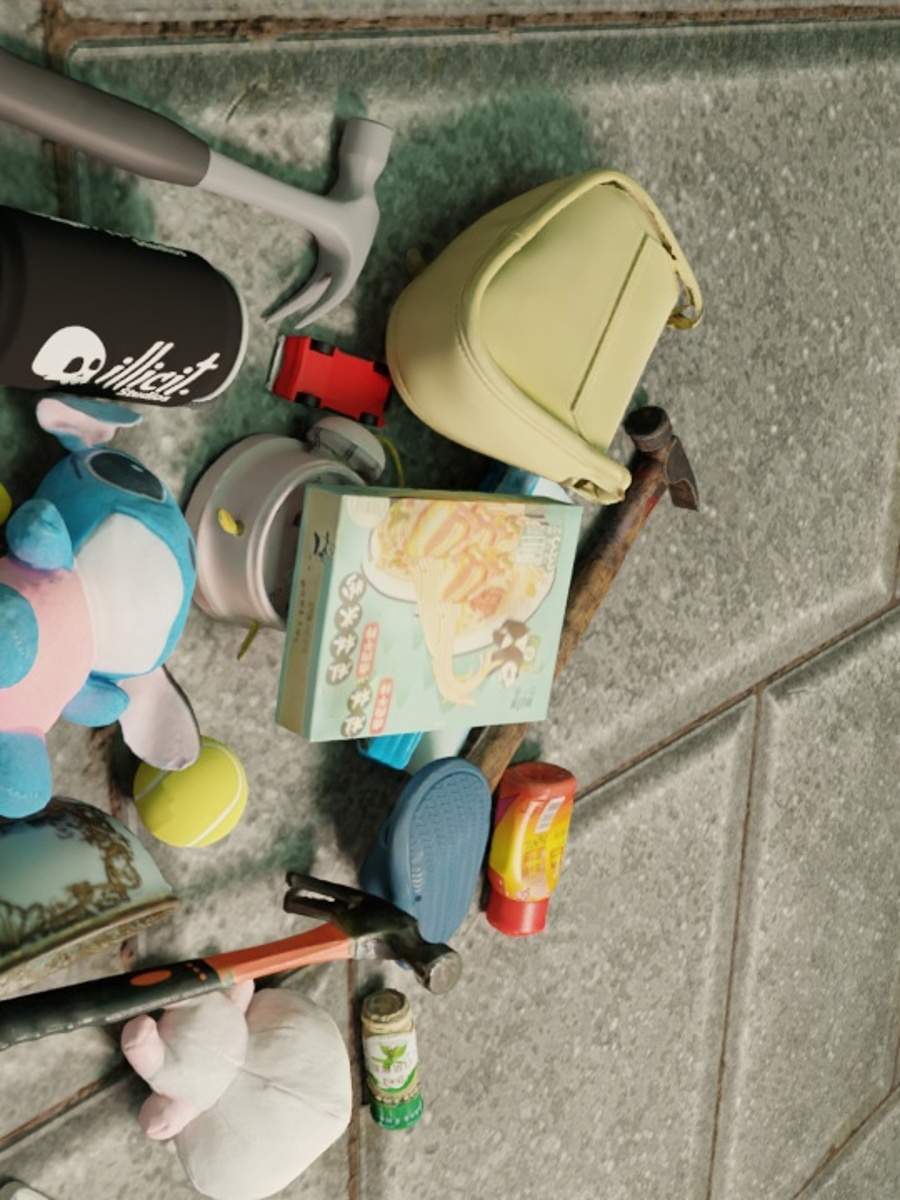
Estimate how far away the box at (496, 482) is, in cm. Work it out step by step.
Edge pixels: (538, 475), (394, 770)
True span ≈ 22.7 cm
Span in pixels = √((538 − 394)² + (770 − 475)²) = 328 px
Focal length ≈ 1530 px
Distance = focal length × true span ÷ span in pixels = 1530 × 22.7 ÷ 328 = 105.9 cm
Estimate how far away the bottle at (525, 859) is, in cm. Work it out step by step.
Edge pixels: (541, 760), (507, 935)
True span ≈ 13.9 cm
Span in pixels = √((541 − 507)² + (935 − 760)²) = 178 px
Distance = focal length × true span ÷ span in pixels = 1530 × 13.9 ÷ 178 = 119.5 cm
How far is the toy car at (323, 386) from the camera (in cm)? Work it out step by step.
Edge pixels: (274, 360), (391, 395)
True span ≈ 7.3 cm
Span in pixels = √((391 − 274)² + (395 − 360)²) = 122 px
Distance = focal length × true span ÷ span in pixels = 1530 × 7.3 ÷ 122 = 91.5 cm
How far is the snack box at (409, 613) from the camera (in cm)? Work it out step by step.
Edge pixels: (288, 613), (565, 613)
True span ≈ 16.6 cm
Span in pixels = 565 − 288 = 277 px
Distance = focal length × true span ÷ span in pixels = 1530 × 16.6 ÷ 277 = 91.7 cm
